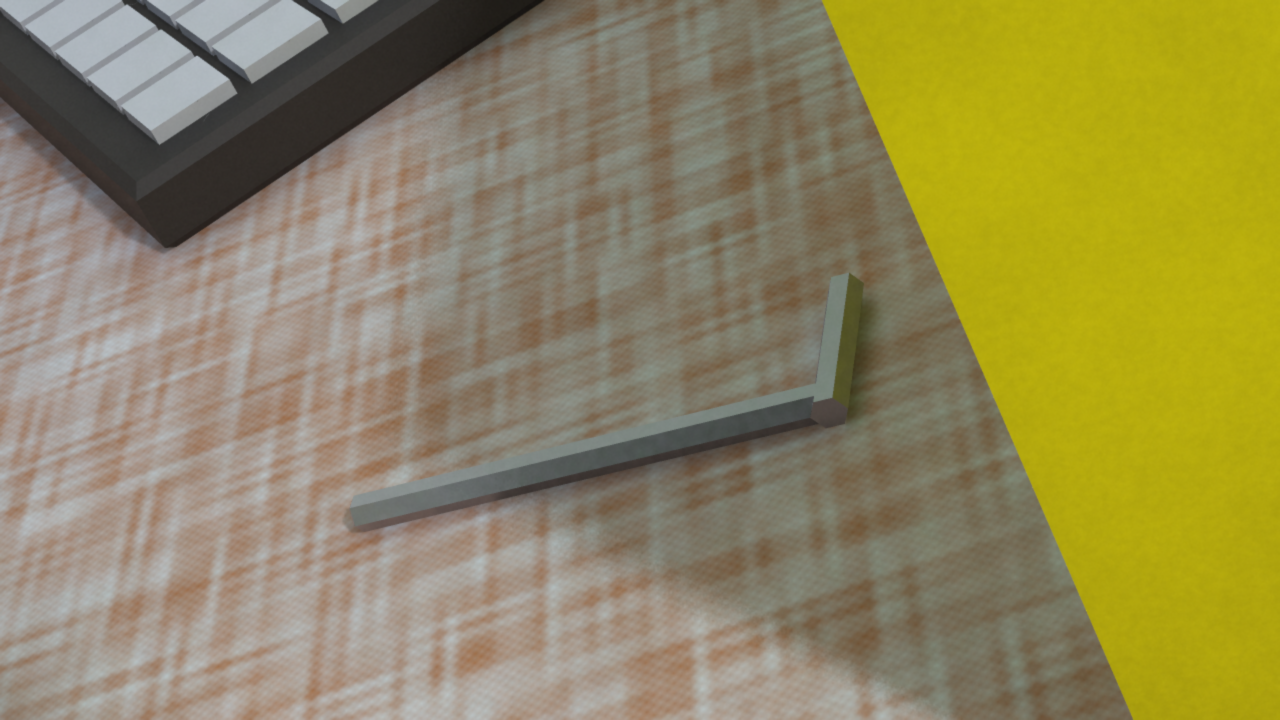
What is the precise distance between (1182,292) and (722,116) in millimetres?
198

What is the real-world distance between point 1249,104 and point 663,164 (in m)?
0.20

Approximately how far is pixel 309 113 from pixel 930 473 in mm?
170

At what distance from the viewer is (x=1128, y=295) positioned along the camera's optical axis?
0.842 feet

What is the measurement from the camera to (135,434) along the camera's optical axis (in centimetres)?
44.5

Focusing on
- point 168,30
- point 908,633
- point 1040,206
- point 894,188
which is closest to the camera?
point 1040,206

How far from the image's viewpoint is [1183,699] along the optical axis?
0.28m

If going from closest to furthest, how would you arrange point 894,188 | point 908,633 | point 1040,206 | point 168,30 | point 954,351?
point 1040,206 < point 908,633 < point 954,351 < point 894,188 < point 168,30

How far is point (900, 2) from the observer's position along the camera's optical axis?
0.787 feet

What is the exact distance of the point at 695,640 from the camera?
35.1cm

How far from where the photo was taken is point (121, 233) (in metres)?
0.50

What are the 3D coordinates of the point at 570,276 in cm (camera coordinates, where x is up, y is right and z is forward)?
(1.2, -1.0, 43.0)

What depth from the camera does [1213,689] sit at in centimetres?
28.4

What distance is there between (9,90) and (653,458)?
21.1 centimetres

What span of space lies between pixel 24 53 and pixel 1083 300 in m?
0.33

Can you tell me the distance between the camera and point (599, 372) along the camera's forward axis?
406mm

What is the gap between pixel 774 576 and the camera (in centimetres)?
35.5

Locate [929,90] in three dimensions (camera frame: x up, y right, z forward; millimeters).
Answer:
(23, 24, 245)

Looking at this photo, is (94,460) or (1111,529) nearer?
(1111,529)

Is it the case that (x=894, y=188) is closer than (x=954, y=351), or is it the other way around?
(x=954, y=351)

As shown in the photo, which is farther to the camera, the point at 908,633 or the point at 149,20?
the point at 149,20

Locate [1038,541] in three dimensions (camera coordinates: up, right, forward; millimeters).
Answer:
(-21, 47, 340)

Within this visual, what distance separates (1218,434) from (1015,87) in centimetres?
4.2
